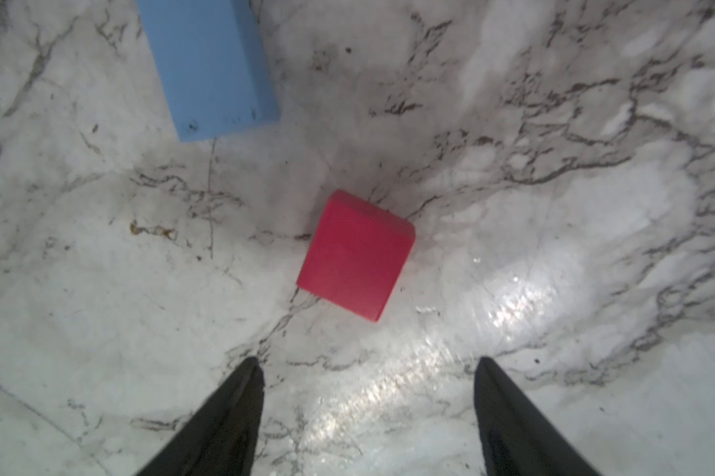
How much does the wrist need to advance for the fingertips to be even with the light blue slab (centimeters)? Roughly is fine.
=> 4 cm.
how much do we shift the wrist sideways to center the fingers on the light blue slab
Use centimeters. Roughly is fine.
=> Left 5 cm.
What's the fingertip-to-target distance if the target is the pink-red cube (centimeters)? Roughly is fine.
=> 3 cm.
